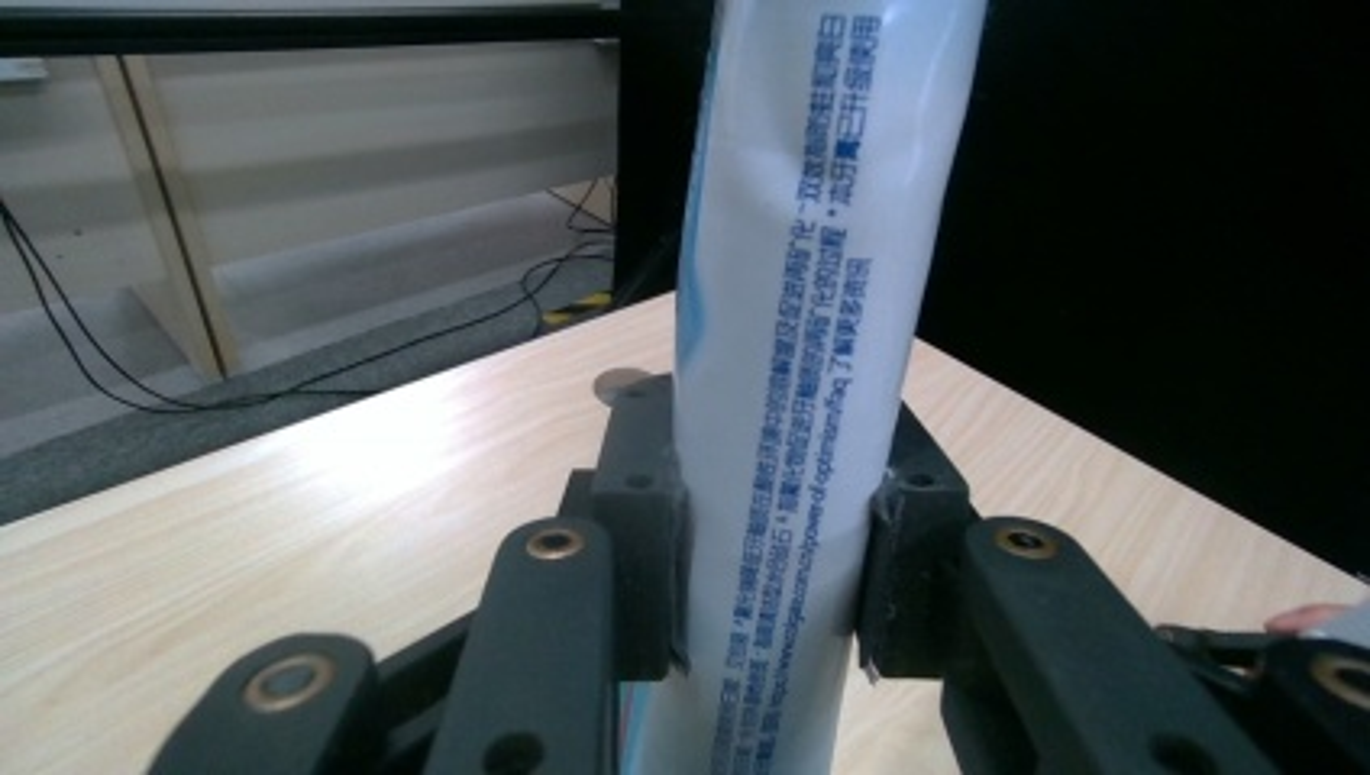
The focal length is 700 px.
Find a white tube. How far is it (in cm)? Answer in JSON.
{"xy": [838, 75], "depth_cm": 6.3}
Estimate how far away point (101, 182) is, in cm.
113.7
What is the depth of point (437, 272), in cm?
197.3
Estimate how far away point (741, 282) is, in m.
0.072
